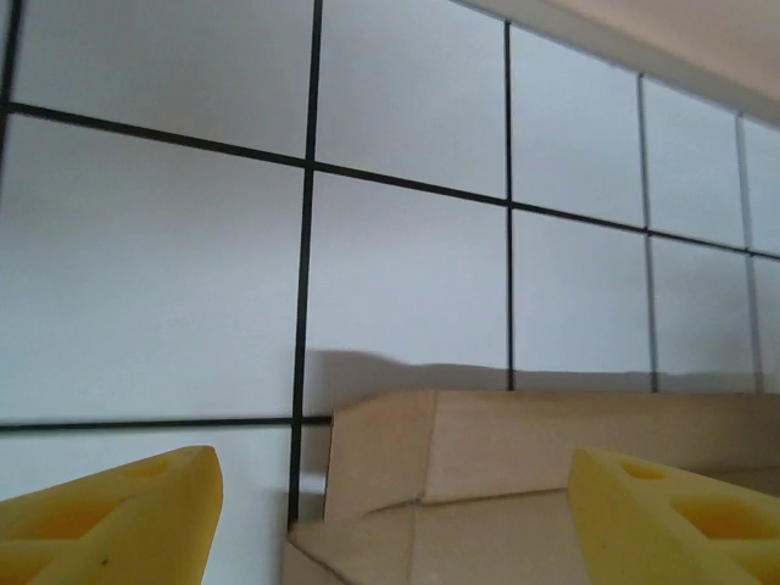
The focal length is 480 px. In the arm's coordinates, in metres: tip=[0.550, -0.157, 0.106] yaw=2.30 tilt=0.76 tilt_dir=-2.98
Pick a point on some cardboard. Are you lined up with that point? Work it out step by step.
Cardboard: at (427, 445)
Where the gripper would land, going straight down: (278, 425)
Error right in the image ~ 0.063 m
Error up in the image ~ -0.011 m
Image right, in the arm's axes = (cos(yaw), sin(yaw)) = (cos(2.30), sin(2.30)) = (-0.666, 0.746)
Image up, in the arm's axes = (-sin(yaw), cos(yaw)) = (-0.746, -0.666)
Move = error right * image right + error up * image up = 0.063 * (-0.666, 0.746) + (-0.011) * (-0.746, -0.666) = (-0.034, 0.054) m
Target = tip + move = (0.550, -0.157) + (-0.034, 0.054) = (0.516, -0.103) m
Length of the move = sqrt((-0.034)**2 + 0.054**2) = 0.064 m
Lined up (within 0.02 m)? 0.064 >= 0.02, so no
